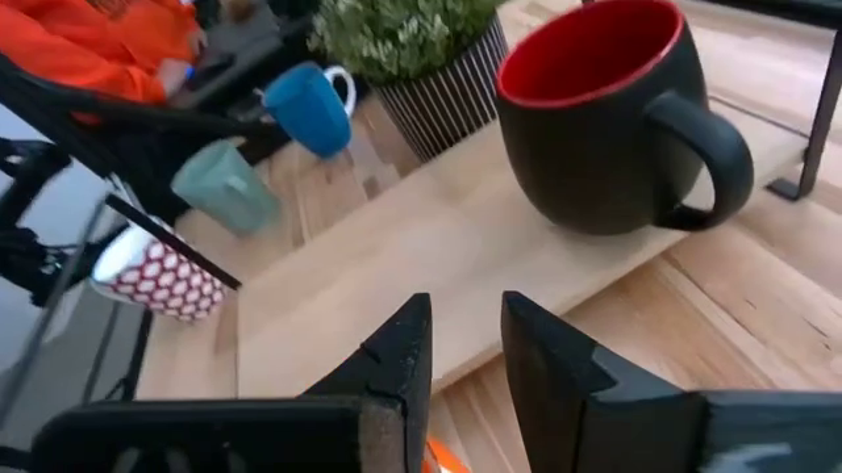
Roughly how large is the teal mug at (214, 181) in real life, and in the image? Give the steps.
Actual size ≈ 11.9 cm
Opposite edges: (193, 155), (253, 230)
Size in pixels = √((253 − 193)² + (230 − 155)²) = 96 px
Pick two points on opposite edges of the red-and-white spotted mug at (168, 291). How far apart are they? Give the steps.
Actual size ≈ 12.3 cm
Opposite edges: (105, 250), (205, 316)
Size in pixels = √((205 − 105)² + (316 − 250)²) = 120 px
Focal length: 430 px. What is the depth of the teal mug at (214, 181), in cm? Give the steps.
Depth = focal length × actual size / size in pixels = 430 × 11.9 / 96 = 53.3 cm
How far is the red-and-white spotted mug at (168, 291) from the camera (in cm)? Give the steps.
Depth = focal length × actual size / size in pixels = 430 × 12.3 / 120 = 44.1 cm
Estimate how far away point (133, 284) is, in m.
0.42
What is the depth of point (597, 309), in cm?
28.3
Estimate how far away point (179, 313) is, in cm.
46.0
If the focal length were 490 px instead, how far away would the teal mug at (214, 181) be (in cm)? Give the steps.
Depth = focal length × actual size / size in pixels = 490 × 11.9 / 96 = 60.7 cm
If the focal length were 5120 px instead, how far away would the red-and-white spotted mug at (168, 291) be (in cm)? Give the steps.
Depth = focal length × actual size / size in pixels = 5120 × 12.3 / 120 = 524.8 cm
